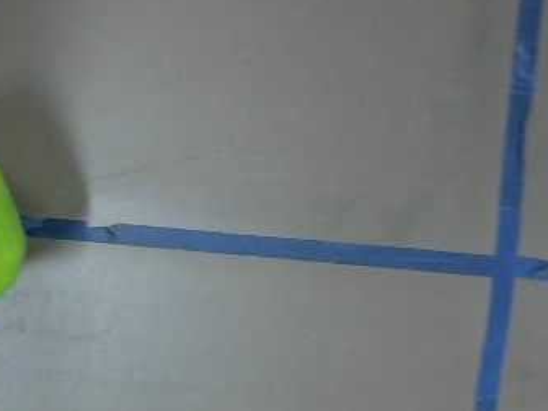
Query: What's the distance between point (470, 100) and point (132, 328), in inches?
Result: Best guess: 7.3 inches.
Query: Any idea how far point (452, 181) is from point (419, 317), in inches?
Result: About 2.5 inches.
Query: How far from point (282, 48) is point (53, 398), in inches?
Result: My estimate is 7.9 inches.
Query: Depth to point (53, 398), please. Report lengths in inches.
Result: I'd estimate 14.4 inches.
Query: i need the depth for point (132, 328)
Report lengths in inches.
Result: Around 14.1 inches.
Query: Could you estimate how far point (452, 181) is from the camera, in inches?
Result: Point (452, 181) sits about 13.3 inches away.
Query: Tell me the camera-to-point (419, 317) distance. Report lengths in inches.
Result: Approximately 13.7 inches.
